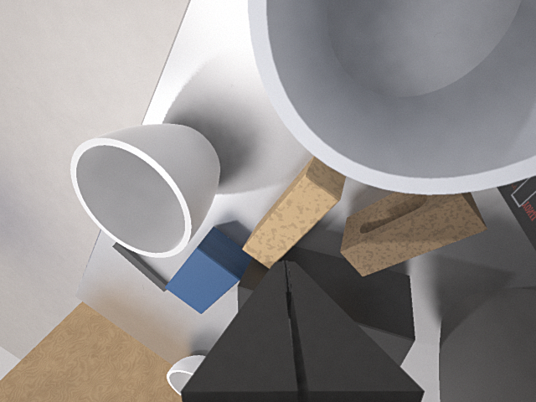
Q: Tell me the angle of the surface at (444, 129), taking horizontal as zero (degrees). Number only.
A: 90
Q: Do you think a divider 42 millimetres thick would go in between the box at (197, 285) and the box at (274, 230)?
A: no
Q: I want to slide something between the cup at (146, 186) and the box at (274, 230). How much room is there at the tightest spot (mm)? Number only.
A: 30
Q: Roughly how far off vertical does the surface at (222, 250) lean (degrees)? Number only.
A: 0
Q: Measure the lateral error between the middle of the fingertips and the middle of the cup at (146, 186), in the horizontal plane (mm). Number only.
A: 88
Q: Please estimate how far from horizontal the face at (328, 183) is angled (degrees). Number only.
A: 90
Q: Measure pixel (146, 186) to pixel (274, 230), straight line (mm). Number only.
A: 95
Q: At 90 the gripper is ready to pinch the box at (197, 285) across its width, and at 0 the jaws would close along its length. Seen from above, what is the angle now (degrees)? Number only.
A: 56
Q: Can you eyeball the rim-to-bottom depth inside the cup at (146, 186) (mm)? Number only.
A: 50
